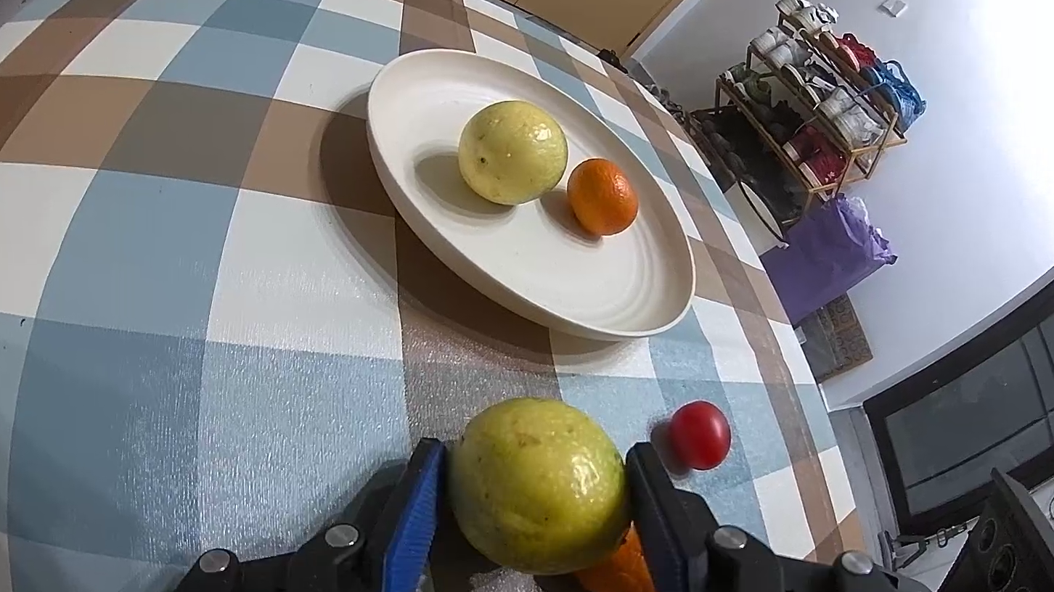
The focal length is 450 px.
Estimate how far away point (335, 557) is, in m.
0.070
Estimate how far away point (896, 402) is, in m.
2.016
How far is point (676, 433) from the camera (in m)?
0.241
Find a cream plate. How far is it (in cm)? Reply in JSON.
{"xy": [626, 285], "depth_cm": 29.2}
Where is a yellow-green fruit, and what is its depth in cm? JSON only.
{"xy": [533, 475], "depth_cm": 10.4}
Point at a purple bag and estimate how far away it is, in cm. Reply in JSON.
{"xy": [832, 249], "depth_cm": 141.9}
